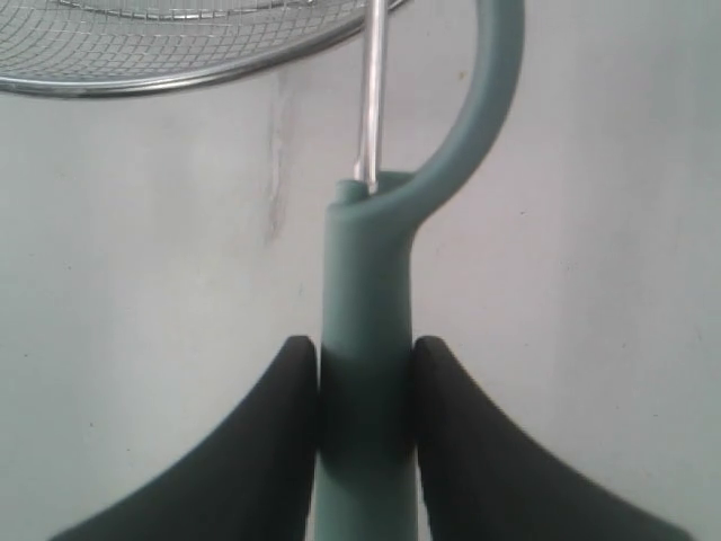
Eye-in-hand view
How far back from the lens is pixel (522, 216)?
Somewhere near 22.8 centimetres.

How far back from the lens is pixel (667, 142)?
Somewhere near 21.7 centimetres.

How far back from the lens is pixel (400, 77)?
Somewhere near 23.6 centimetres.

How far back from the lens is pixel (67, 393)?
Somewhere near 26.9 centimetres.

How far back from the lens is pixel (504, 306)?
Somewhere near 23.0 centimetres.

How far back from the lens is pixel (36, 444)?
Somewhere near 27.2 centimetres.

